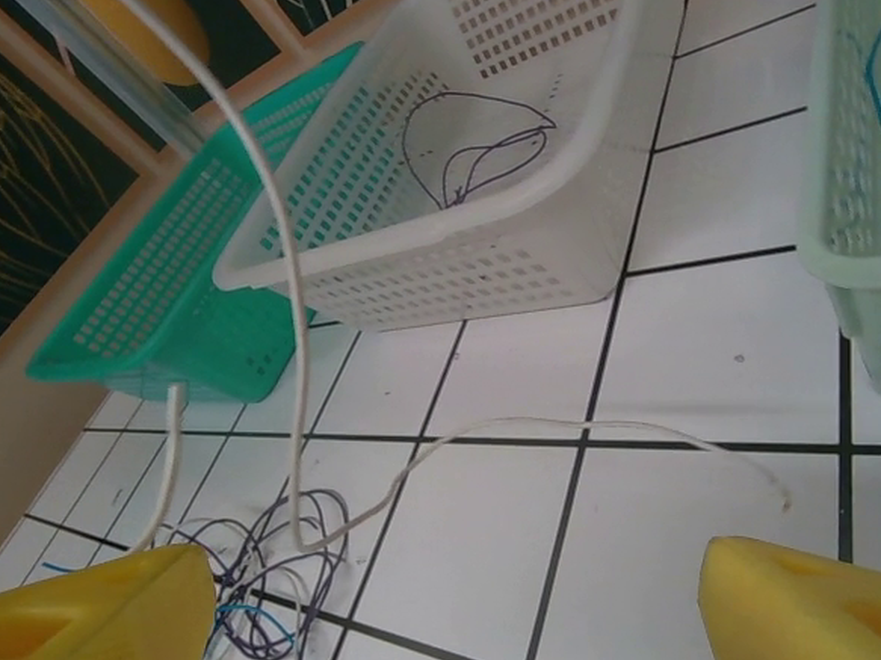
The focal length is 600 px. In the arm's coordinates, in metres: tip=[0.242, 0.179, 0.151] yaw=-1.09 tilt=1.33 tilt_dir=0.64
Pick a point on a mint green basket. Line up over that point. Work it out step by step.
Mint green basket: at (846, 224)
Going straight down, the gripper lands: below the picture
Gap right in the picture ≈ 0.101 m
Gap up in the picture ≈ 0.124 m
Picture right, in the arm's axes = (cos(yaw), sin(yaw)) = (cos(-1.09), sin(-1.09)) = (0.462, -0.887)
Picture up, in the arm's axes = (-sin(yaw), cos(yaw)) = (0.887, 0.462)
Move = gap right × picture right + gap up × picture up = 0.101 × (0.462, -0.887) + 0.124 × (0.887, 0.462) = (0.157, -0.032) m
Goal = tip + move = (0.242, 0.179) + (0.157, -0.032) = (0.399, 0.147) m
Length of the move = √(0.157² + (-0.032)²) = 0.160 m
Lined up before the move (within 0.02 m)? 0.160 ≥ 0.02, so no
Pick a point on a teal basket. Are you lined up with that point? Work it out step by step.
Teal basket: at (228, 354)
Going straight down, the gripper lands: below the picture
Gap right in the picture ≈ -0.237 m
Gap up in the picture ≈ 0.262 m
Picture right, in the arm's axes = (cos(yaw), sin(yaw)) = (cos(-1.09), sin(-1.09)) = (0.462, -0.887)
Picture up, in the arm's axes = (-sin(yaw), cos(yaw)) = (0.887, 0.462)
Move = gap right × picture right + gap up × picture up = -0.237 × (0.462, -0.887) + 0.262 × (0.887, 0.462) = (0.123, 0.331) m
Goal = tip + move = (0.242, 0.179) + (0.123, 0.331) = (0.365, 0.510) m
Length of the move = √(0.123² + 0.331²) = 0.353 m
Lined up (within 0.02 m)? 0.353 ≥ 0.02, so no
